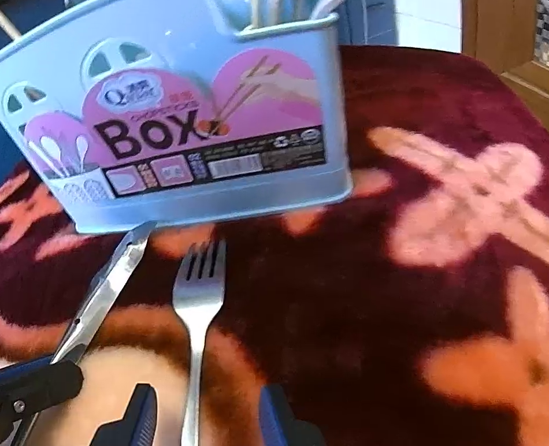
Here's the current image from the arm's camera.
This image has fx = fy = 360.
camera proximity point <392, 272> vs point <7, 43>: point <392, 272>
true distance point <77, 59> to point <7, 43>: 51.6 cm
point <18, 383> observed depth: 10.5 cm
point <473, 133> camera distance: 24.0 cm
